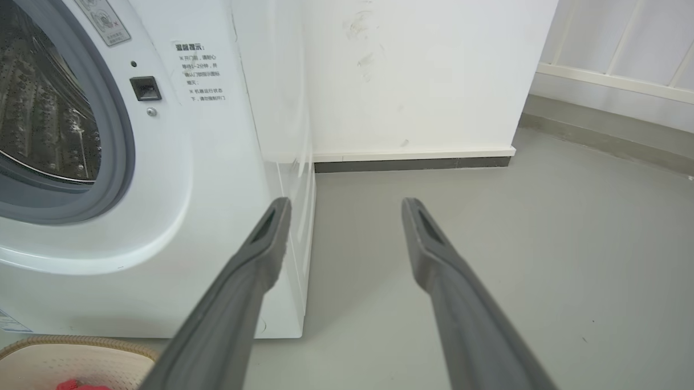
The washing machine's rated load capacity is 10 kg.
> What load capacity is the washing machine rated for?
The washing machine is rated for a load of 10 kg.
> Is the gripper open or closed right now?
It is open.
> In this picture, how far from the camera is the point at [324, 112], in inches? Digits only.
35.7
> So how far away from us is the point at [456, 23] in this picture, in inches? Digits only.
29.9
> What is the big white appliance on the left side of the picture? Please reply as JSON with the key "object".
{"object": "washing machine"}
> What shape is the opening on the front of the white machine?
The opening is round.
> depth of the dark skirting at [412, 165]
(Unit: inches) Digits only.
40.0
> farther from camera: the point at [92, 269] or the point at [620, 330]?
point at [620, 330]
